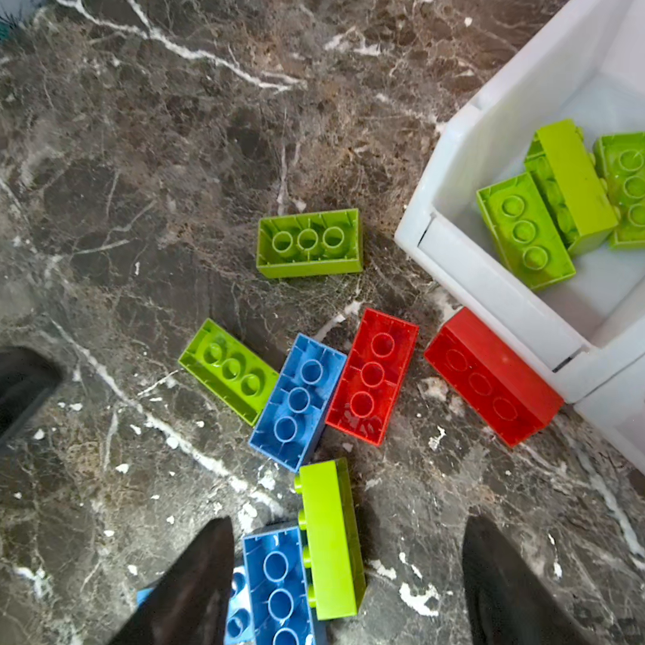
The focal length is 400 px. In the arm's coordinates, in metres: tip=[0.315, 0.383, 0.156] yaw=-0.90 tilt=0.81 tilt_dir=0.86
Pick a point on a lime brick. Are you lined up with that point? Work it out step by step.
Lime brick: pixel (526, 238)
Where the gripper would land if lowered straight down: (389, 488)
Gap right in the picture: about 0.085 m
Gap up in the picture: about 0.124 m
Picture right, in the arm's axes = (cos(yaw), sin(yaw)) = (cos(-0.90), sin(-0.90)) = (0.622, -0.783)
Picture up, in the arm's axes = (-sin(yaw), cos(yaw)) = (0.783, 0.622)
Move = gap right * picture right + gap up * picture up = 0.085 * (0.622, -0.783) + 0.124 * (0.783, 0.622) = (0.150, 0.011) m
Goal = tip + move = (0.315, 0.383) + (0.150, 0.011) = (0.465, 0.394) m
Length of the move = sqrt(0.150^2 + 0.011^2) = 0.150 m
Lined up (within 0.02 m)? 0.150 >= 0.02, so no
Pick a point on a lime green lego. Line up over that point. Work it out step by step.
Lime green lego: pixel (331, 554)
Where the gripper would land if lowered straight down: (389, 488)
Gap right in the picture: about -0.027 m
Gap up in the picture: about -0.026 m
Picture right, in the arm's axes = (cos(yaw), sin(yaw)) = (cos(-0.90), sin(-0.90)) = (0.622, -0.783)
Picture up, in the arm's axes = (-sin(yaw), cos(yaw)) = (0.783, 0.622)
Move = gap right * picture right + gap up * picture up = -0.027 * (0.622, -0.783) + (-0.026) * (0.783, 0.622) = (-0.037, 0.005) m
Goal = tip + move = (0.315, 0.383) + (-0.037, 0.005) = (0.278, 0.388) m
Length of the move = sqrt((-0.037)^2 + 0.005^2) = 0.037 m
Lined up already (within 0.02 m)? 0.037 >= 0.02, so no
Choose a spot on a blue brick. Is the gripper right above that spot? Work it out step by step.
Blue brick: pixel (291, 422)
Where the gripper would land if lowered straight down: (389, 488)
Gap right in the picture: about -0.053 m
Gap up in the picture: about 0.033 m
Picture right, in the arm's axes = (cos(yaw), sin(yaw)) = (cos(-0.90), sin(-0.90)) = (0.622, -0.783)
Picture up, in the arm's axes = (-sin(yaw), cos(yaw)) = (0.783, 0.622)
Move = gap right * picture right + gap up * picture up = -0.053 * (0.622, -0.783) + 0.033 * (0.783, 0.622) = (-0.007, 0.062) m
Goal = tip + move = (0.315, 0.383) + (-0.007, 0.062) = (0.308, 0.445) m
Length of the move = sqrt((-0.007)^2 + 0.062^2) = 0.062 m
Lined up (within 0.02 m)? 0.062 >= 0.02, so no
